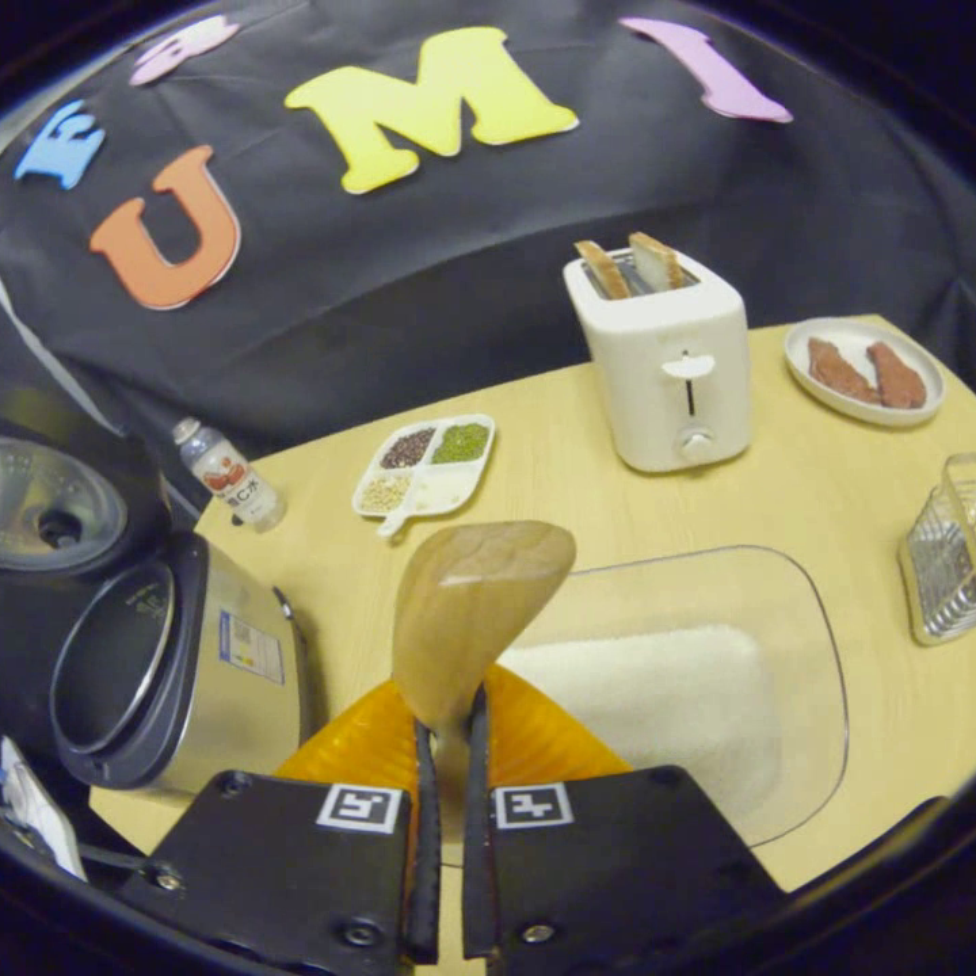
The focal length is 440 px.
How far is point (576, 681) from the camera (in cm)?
26.0
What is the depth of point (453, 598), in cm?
8.3
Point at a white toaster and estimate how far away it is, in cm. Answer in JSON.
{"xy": [670, 343], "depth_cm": 25.8}
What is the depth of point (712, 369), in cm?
26.1
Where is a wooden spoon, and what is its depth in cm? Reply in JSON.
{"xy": [488, 567], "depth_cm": 8.2}
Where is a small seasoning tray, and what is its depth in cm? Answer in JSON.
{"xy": [422, 476], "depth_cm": 49.2}
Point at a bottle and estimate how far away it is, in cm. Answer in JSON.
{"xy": [212, 456], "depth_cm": 46.0}
